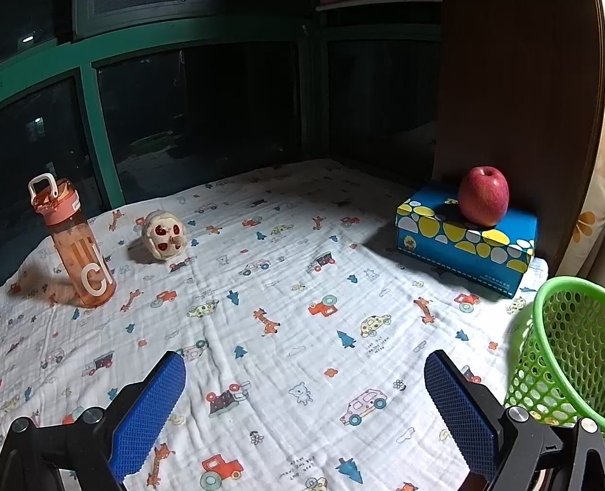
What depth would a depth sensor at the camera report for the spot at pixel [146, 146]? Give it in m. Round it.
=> 0.60 meters
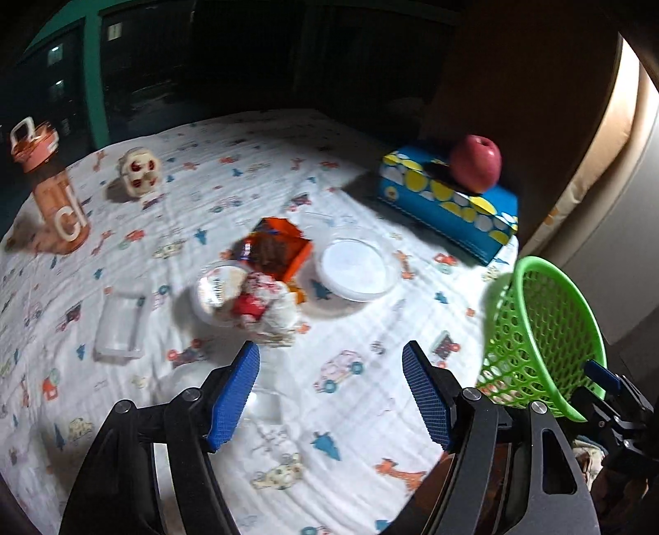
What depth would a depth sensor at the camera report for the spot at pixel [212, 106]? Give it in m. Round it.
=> 0.51 meters
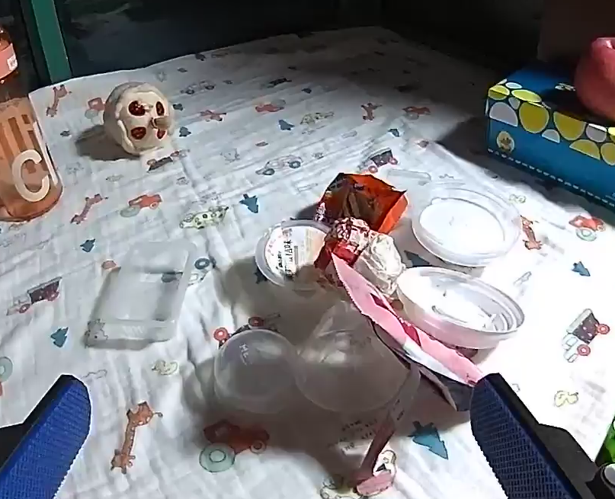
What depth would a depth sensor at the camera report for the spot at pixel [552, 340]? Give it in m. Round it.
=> 0.31 meters
